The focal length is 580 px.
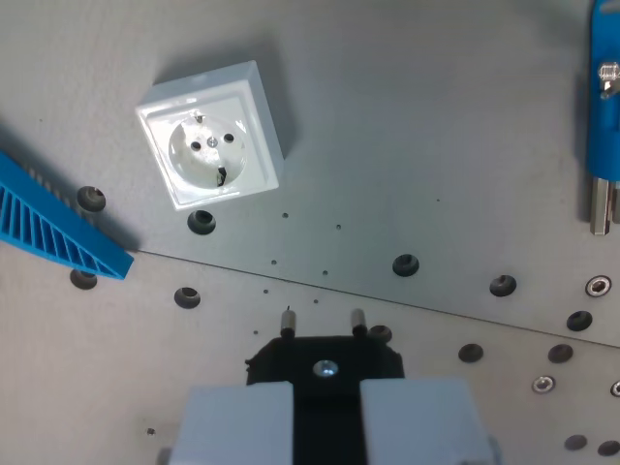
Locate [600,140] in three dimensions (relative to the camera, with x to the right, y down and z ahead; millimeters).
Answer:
(166, -56, 343)

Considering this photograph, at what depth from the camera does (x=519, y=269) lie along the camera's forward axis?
1.333 feet

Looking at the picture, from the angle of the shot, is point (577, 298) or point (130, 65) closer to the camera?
point (130, 65)

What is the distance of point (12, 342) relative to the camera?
1.412 feet

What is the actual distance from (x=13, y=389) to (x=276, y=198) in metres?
0.260

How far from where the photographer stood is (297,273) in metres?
0.403

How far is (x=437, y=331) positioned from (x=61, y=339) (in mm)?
274

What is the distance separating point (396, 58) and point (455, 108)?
0.048 m

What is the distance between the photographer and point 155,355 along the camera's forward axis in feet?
1.429

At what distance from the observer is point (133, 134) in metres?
0.355

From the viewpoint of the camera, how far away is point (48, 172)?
14.39 inches

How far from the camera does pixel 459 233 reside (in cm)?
39.2

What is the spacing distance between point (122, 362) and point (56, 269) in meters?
0.087

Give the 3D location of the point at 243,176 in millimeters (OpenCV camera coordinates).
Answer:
(-38, -33, 316)

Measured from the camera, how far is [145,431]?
472 mm

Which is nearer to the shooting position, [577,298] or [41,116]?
[41,116]

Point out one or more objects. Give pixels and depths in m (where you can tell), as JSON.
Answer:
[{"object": "plate", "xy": [425, 127], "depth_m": 0.356}, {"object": "black plug", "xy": [325, 356]}, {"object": "white socket", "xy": [210, 145], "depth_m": 0.326}]
